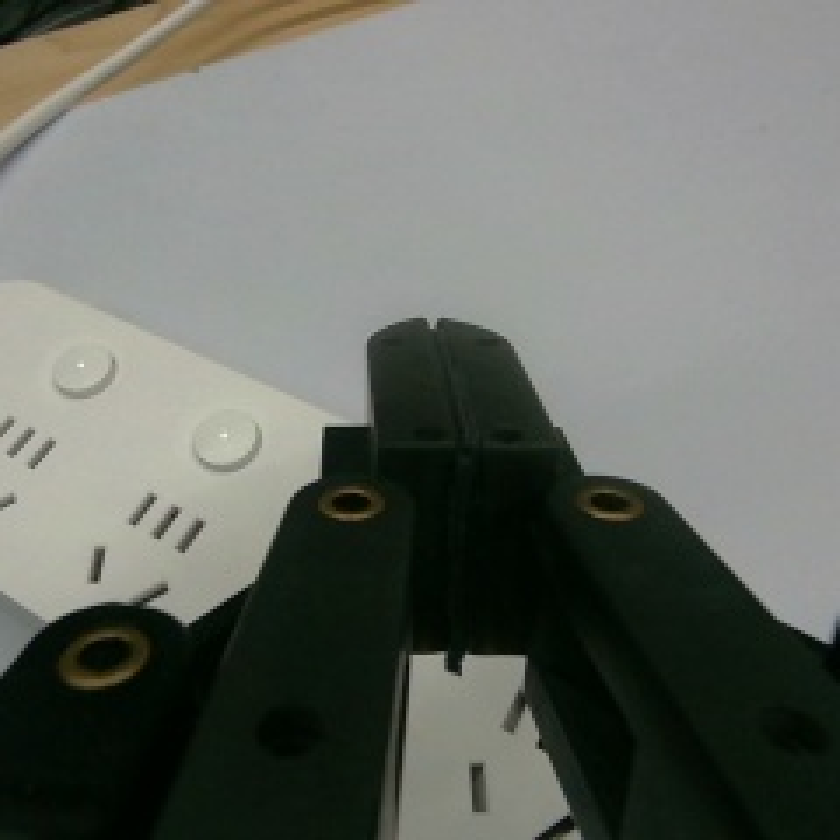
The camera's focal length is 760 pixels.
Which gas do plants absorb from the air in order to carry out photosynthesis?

Carbon dioxide

Teleop here, how wide is the button located at 229,439 so I can set the jaws (mm)? Just the number.

15

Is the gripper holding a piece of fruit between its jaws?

No, the gripper is not holding a piece of fruit.

What is the distance between the camera and the button located at 229,439 (mm)? Just the number.

166

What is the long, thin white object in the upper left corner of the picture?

A white cable

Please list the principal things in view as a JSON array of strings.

["black gripper", "white power strip", "white cable", "pale grey surface", "wooden surface"]

